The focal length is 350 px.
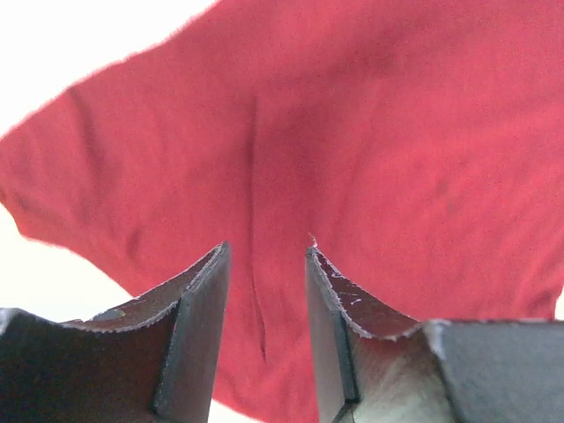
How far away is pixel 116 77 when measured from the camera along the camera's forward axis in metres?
0.211

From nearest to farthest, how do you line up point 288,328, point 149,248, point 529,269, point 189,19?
point 189,19 → point 149,248 → point 288,328 → point 529,269

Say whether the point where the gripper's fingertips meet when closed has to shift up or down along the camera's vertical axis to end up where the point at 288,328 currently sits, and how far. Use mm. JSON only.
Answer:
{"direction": "down", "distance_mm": 73}

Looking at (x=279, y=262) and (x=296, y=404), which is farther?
(x=296, y=404)

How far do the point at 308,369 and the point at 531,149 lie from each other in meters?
0.255

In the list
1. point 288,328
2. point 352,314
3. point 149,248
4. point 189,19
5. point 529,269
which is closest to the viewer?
point 352,314

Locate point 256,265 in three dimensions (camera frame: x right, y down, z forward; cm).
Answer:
(-1.8, 3.8, 25.5)

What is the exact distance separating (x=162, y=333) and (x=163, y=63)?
194 millimetres

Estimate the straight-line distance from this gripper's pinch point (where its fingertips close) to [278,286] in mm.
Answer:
120

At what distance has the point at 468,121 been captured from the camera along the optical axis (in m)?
0.259

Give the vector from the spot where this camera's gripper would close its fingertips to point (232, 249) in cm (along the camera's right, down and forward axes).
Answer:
(-2.9, 0.8, 10.0)

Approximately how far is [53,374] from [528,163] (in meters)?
0.334

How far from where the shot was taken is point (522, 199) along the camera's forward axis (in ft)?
0.931

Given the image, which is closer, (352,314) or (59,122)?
(352,314)

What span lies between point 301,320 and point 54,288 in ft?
0.591

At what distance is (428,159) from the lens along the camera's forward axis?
26.0 centimetres

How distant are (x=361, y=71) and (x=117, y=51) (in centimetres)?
15.8

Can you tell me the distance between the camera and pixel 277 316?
269mm

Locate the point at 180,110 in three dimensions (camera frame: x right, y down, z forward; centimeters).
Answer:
(-6.5, -6.7, 22.2)

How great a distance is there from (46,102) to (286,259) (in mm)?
186

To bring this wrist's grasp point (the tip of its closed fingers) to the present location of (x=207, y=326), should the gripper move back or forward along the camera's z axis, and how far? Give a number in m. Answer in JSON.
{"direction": "back", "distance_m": 0.044}

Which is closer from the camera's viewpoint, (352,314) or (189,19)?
(352,314)

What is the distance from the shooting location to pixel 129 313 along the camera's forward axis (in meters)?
0.076

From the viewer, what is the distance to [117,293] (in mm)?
243

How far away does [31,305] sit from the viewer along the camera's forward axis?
0.235m

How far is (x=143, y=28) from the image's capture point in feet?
0.680

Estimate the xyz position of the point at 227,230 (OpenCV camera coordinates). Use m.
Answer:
(-0.038, 0.012, 0.245)
